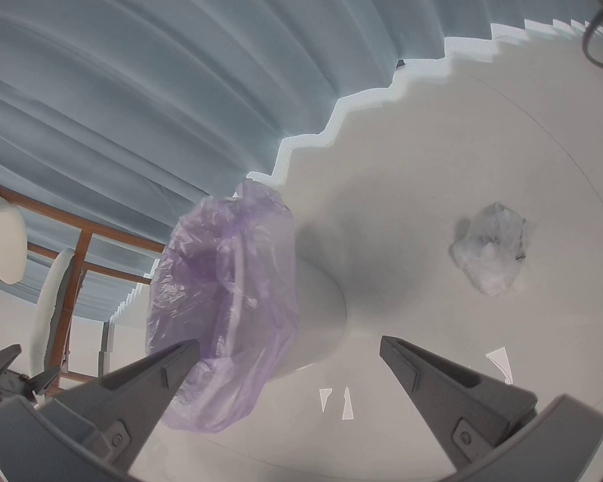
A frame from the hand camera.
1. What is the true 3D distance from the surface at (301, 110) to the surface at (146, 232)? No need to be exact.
742 mm
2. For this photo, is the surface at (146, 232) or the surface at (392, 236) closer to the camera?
The surface at (392, 236)
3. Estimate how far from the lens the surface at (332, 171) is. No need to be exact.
453 mm
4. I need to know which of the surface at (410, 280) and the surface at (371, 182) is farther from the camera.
The surface at (371, 182)
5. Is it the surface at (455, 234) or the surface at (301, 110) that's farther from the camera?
The surface at (301, 110)
